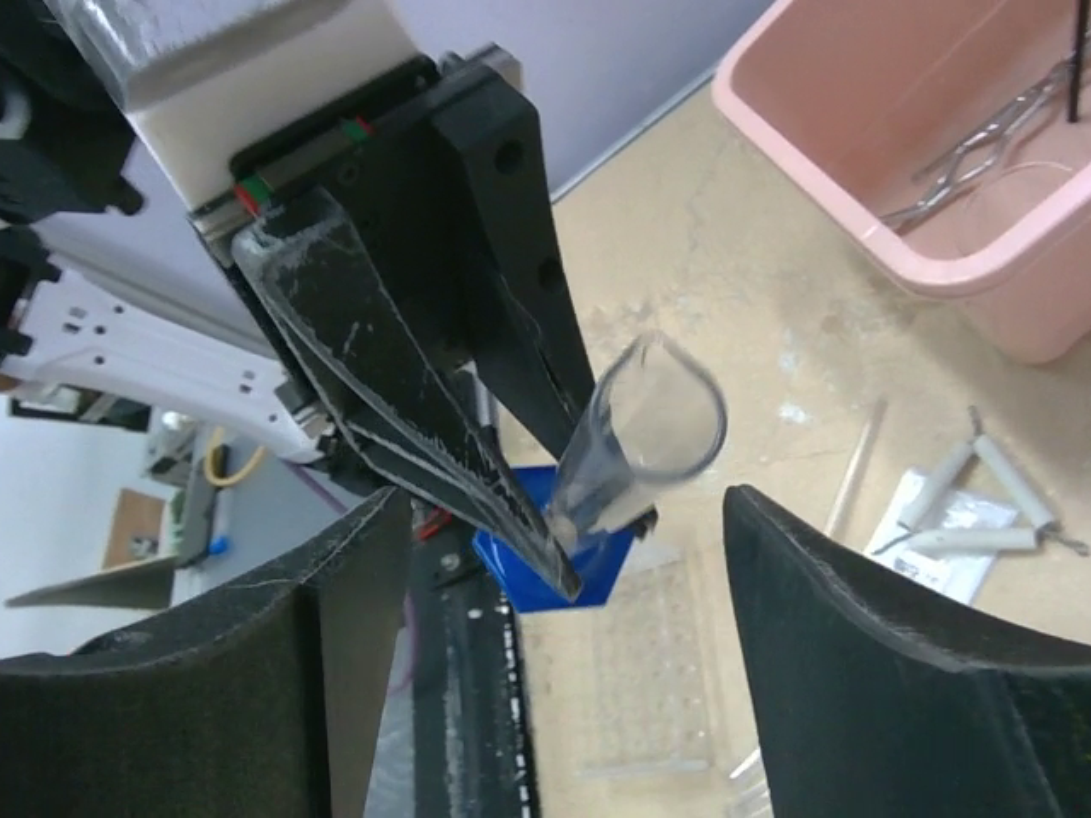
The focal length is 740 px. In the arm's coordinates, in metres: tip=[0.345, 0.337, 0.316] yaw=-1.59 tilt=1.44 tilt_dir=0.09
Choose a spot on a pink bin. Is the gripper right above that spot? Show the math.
Pink bin: pixel (860, 80)
Going straight down, the gripper lands at: (974, 680)
Offset right in the picture: about 0.038 m (measured parallel to the ground, though from here the point appears left of the landing spot)
Offset up in the picture: about 0.318 m
Picture right, in the arm's axes = (cos(yaw), sin(yaw)) = (cos(-1.59), sin(-1.59)) = (-0.019, -1.000)
Picture up, in the arm's axes = (-sin(yaw), cos(yaw)) = (1.000, -0.019)
Move = offset right * picture right + offset up * picture up = 0.038 * (-0.019, -1.000) + 0.318 * (1.000, -0.019) = (0.317, -0.044) m
Target = tip + move = (0.345, 0.337) + (0.317, -0.044) = (0.662, 0.293) m
Length of the move = sqrt(0.317^2 + (-0.044)^2) = 0.320 m
Lined up (within 0.02 m)? 0.320 >= 0.02, so no
